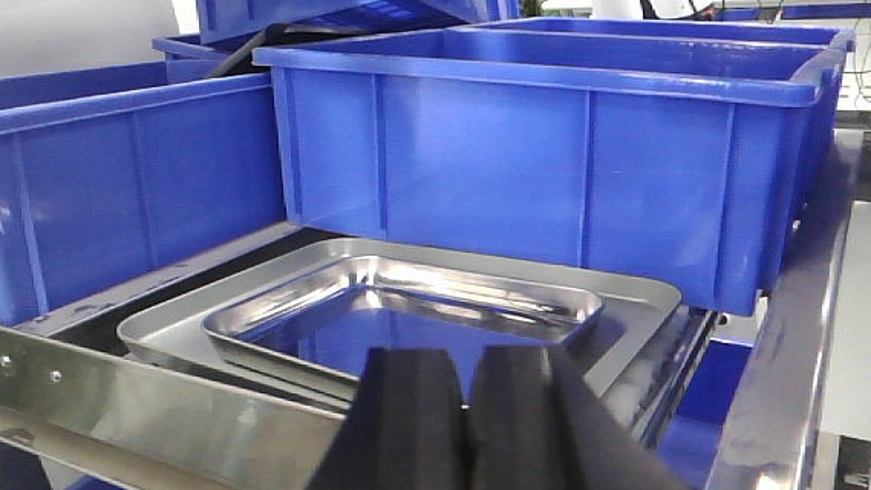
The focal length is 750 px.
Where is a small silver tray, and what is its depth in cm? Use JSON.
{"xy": [316, 325], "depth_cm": 54.5}
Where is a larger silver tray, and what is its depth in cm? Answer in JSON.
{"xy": [166, 336], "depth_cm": 51.2}
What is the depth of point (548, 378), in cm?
10.6
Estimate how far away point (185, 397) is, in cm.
43.2
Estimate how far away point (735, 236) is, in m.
0.527
